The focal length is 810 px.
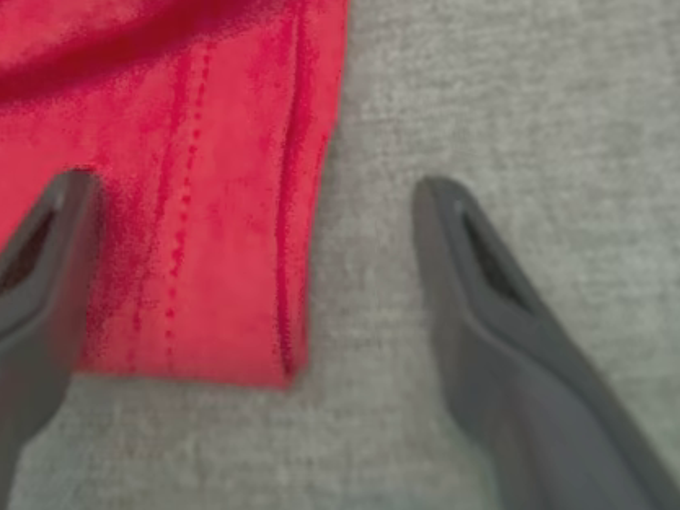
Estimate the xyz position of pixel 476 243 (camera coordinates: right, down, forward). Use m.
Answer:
(0.015, -0.002, 0.093)

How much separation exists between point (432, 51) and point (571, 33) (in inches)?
0.71

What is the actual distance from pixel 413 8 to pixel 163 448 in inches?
2.62

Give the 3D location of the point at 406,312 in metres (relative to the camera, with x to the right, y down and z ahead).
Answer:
(0.008, 0.006, 0.097)

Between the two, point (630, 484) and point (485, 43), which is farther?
point (485, 43)

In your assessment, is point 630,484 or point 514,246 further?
point 514,246

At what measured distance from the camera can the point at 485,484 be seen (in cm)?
9.1

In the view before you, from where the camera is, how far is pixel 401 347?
96 mm

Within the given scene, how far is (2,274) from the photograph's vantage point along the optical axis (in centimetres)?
8.5

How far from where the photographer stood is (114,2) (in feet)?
0.360

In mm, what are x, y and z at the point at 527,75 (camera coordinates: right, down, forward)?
(24, -23, 104)

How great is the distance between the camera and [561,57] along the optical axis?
0.341 feet

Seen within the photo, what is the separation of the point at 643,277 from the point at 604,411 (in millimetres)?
24

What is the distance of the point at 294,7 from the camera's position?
11.0 centimetres

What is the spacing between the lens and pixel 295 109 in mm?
106

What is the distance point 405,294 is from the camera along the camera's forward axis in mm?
97

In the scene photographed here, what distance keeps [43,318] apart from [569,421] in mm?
52

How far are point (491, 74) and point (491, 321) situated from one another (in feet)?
0.120

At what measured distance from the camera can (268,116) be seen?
106mm

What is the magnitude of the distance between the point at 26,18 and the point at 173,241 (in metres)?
0.043
